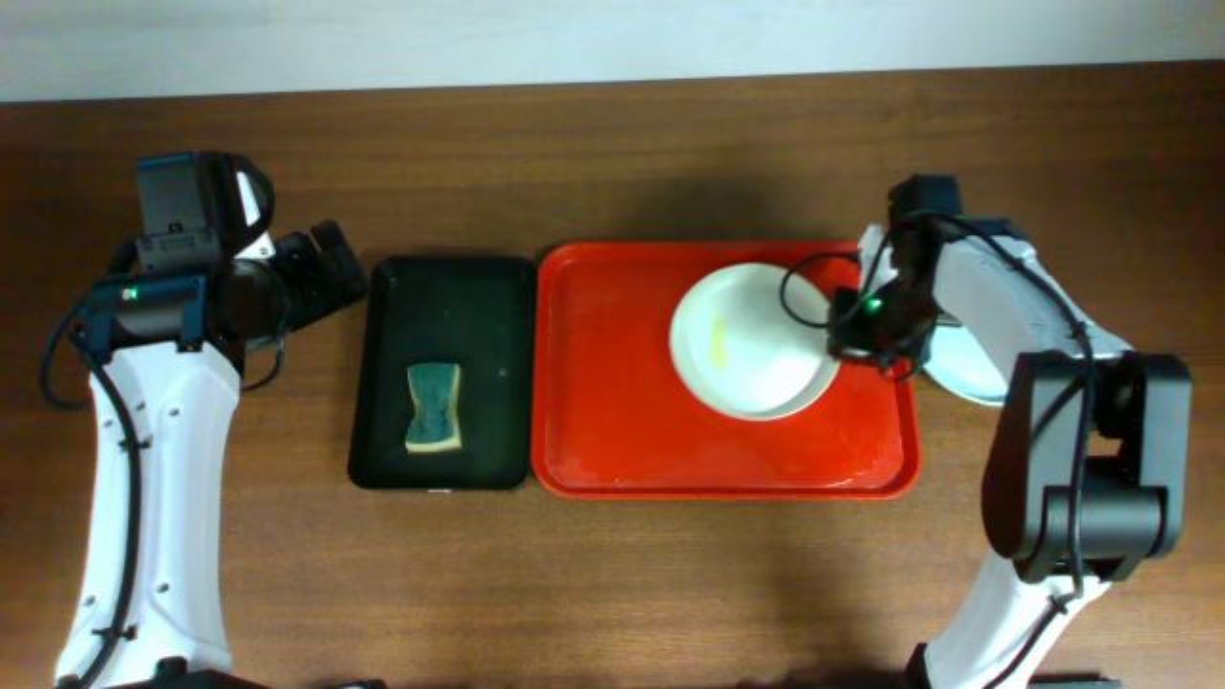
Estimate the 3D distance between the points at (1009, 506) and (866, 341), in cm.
33.8
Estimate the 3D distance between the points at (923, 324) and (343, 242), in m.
0.503
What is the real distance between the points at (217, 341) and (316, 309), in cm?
18.2
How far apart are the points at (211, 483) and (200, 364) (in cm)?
6.4
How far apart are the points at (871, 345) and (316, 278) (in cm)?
51.1
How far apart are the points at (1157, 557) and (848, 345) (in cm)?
36.3
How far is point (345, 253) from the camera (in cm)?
68.8
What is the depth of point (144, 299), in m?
0.489
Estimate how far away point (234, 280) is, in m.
0.518
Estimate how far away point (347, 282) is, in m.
0.691
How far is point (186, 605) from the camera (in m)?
0.415
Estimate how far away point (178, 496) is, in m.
0.438
